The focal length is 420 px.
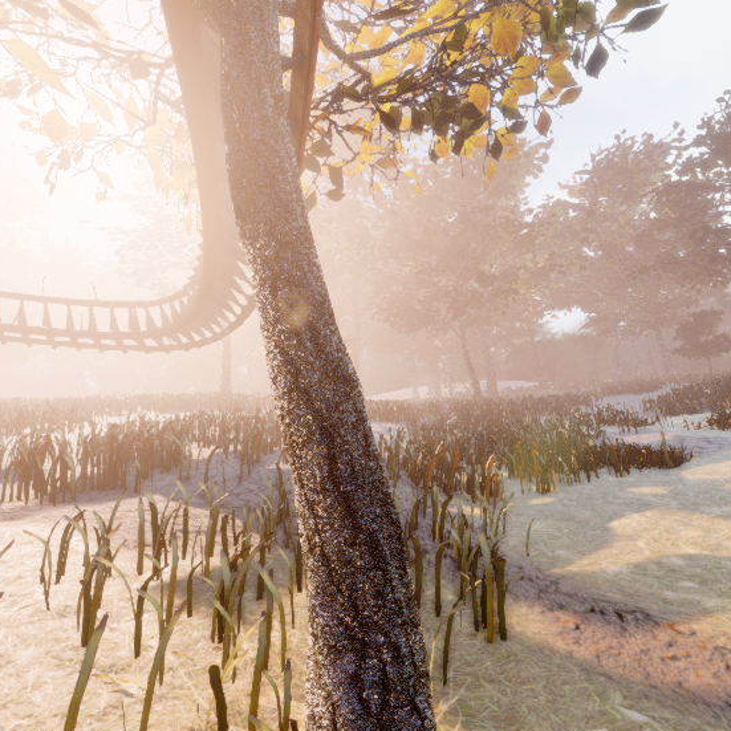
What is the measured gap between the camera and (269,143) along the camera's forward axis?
10.4ft

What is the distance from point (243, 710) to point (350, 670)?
1749mm

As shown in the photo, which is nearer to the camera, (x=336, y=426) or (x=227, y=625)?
(x=336, y=426)

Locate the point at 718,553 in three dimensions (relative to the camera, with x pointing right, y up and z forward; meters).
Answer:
(5.28, -2.81, 6.71)

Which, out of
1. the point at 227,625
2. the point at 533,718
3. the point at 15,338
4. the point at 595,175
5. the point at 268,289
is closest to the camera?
the point at 268,289

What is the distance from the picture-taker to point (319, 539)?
278 centimetres

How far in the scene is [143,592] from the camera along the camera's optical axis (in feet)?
12.6

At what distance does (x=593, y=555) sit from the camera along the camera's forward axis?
7.10 m

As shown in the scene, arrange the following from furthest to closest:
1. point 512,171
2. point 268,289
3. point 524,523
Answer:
point 512,171, point 524,523, point 268,289

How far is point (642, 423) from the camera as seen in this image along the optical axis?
21.1 meters

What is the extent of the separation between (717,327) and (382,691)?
6156cm

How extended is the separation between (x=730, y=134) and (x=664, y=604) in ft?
175

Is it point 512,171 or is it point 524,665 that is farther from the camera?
point 512,171

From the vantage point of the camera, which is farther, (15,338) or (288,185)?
(15,338)

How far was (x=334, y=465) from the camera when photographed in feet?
9.19

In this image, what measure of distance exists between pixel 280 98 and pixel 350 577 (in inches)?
144

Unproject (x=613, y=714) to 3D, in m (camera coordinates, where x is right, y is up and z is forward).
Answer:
(2.04, -2.87, 3.72)

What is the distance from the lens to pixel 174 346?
18.1 m

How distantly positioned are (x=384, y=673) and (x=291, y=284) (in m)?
2.52

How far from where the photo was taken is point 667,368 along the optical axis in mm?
66135

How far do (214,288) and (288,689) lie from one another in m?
10.4

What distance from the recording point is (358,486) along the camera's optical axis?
2.80 metres

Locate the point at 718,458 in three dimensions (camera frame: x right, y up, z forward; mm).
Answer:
(9992, -2598, 12575)
